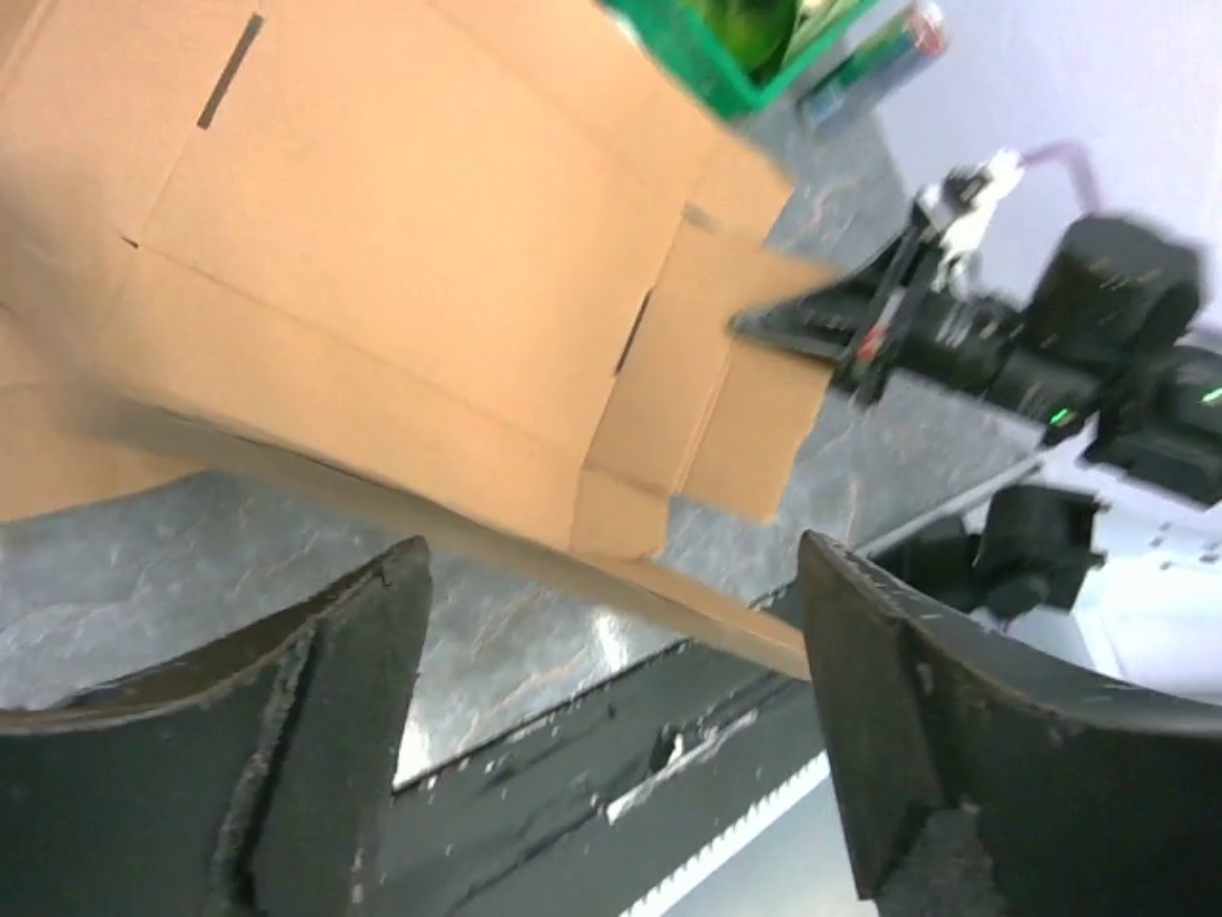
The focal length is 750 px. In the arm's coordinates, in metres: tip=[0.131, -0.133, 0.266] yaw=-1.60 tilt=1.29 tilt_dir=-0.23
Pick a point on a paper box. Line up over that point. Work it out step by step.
Paper box: pixel (409, 262)
Spot straight below the gripper: (304, 663)
Gap right in the picture ≈ 0.020 m
Gap up in the picture ≈ 0.212 m
Picture right, in the arm's axes = (cos(yaw), sin(yaw)) = (cos(-1.60), sin(-1.60)) = (-0.029, -1.000)
Picture up, in the arm's axes = (-sin(yaw), cos(yaw)) = (1.000, -0.029)
Move = gap right * picture right + gap up * picture up = 0.020 * (-0.029, -1.000) + 0.212 * (1.000, -0.029) = (0.211, -0.026) m
Target = tip + move = (0.131, -0.133) + (0.211, -0.026) = (0.342, -0.159) m
Length of the move = sqrt(0.211^2 + (-0.026)^2) = 0.213 m
Lined up before moving (within 0.02 m)? 0.213 >= 0.02, so no
